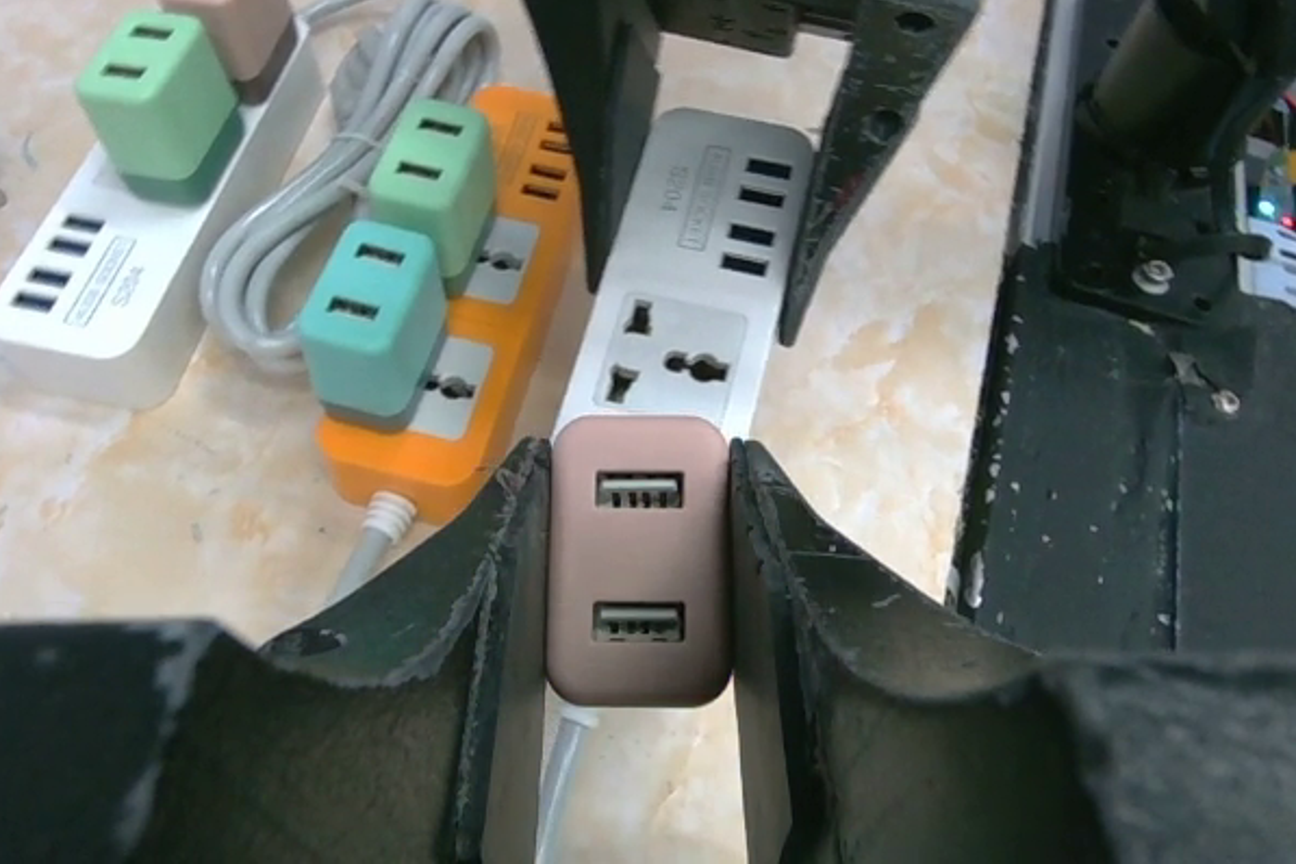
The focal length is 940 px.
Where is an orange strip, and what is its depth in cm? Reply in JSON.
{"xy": [543, 222], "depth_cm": 31.4}
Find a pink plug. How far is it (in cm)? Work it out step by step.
Pixel: (641, 563)
Edges: (638, 417), (638, 706)
Apparent size = 706 − 417 = 289 px
Real size ≈ 3.9 cm
Depth = focal length × real size / apparent size = 940 × 3.9 / 289 = 12.7 cm
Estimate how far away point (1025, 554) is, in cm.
29.8
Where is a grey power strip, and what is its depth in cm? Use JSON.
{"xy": [674, 354], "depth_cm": 24.9}
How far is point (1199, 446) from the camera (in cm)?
32.1
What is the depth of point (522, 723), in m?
0.094
